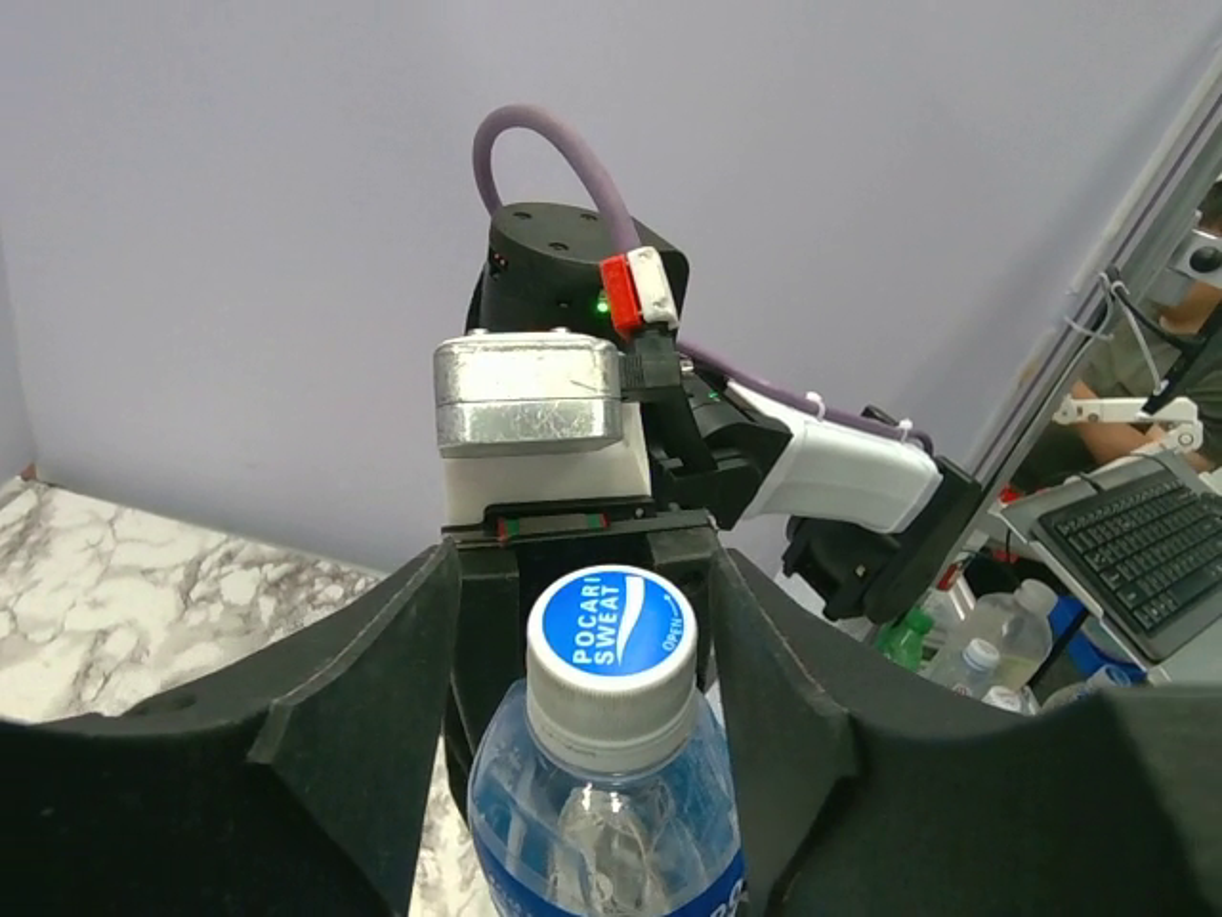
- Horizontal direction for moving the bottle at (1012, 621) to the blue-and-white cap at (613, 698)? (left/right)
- Left.
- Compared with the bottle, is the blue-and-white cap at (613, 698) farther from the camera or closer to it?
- Closer.
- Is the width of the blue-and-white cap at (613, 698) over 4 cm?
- No.
